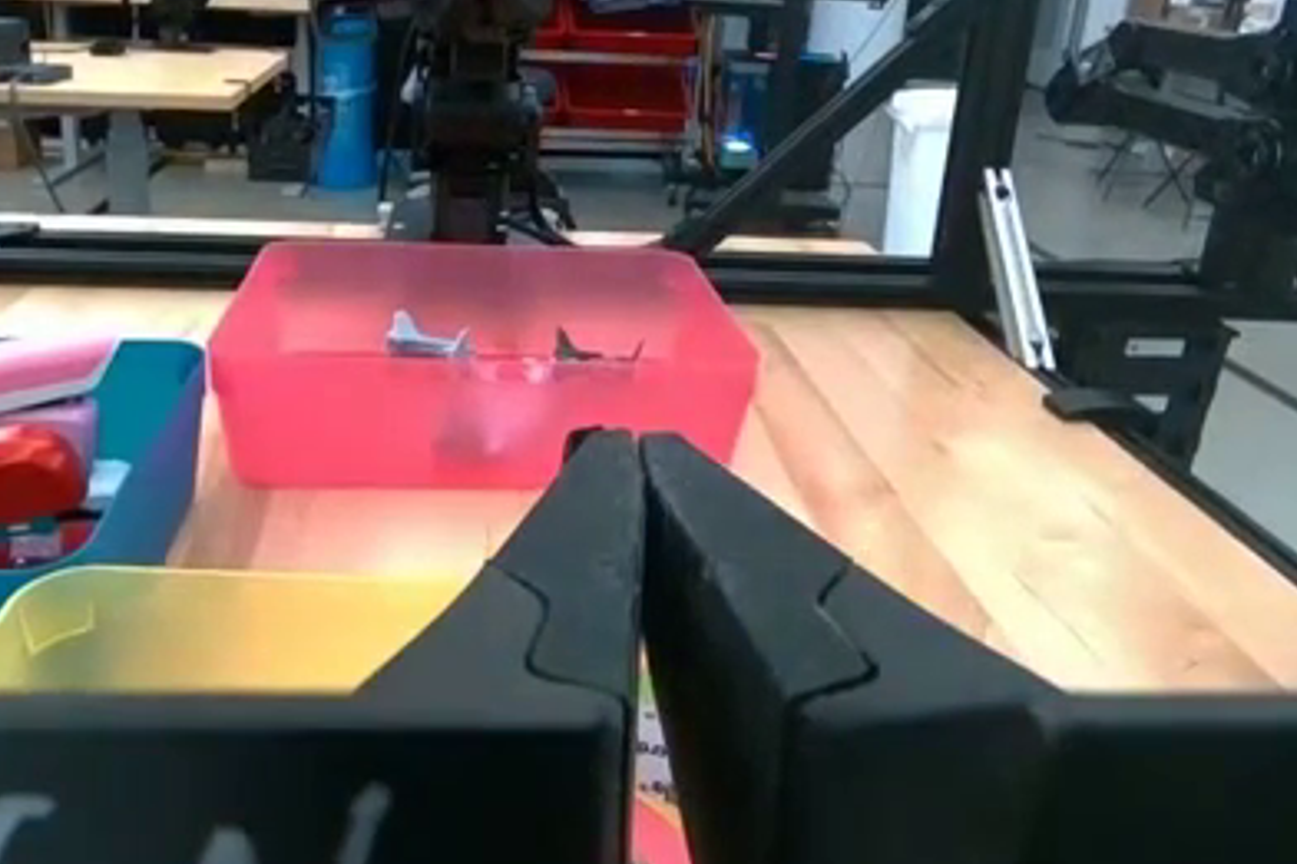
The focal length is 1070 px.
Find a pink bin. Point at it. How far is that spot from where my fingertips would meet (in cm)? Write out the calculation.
Where the fingertips would meet: pixel (644, 489), depth ≈ 11.0 cm
Pink bin: pixel (342, 412), depth ≈ 48.0 cm
Ahead = object depth − fingertip depth = 48.0 − 11.0 = 37.0 cm
Right of the fingertips ≈ -10.1 cm
Down from the fingertips ≈ 3.0 cm
Straight-line distance = √(ahead² + right² + down²) = √(37.0² + (-10.1)² + 3.0²) = 38.5 cm
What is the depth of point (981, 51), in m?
0.728
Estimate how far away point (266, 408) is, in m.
0.476
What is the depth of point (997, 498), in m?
0.520
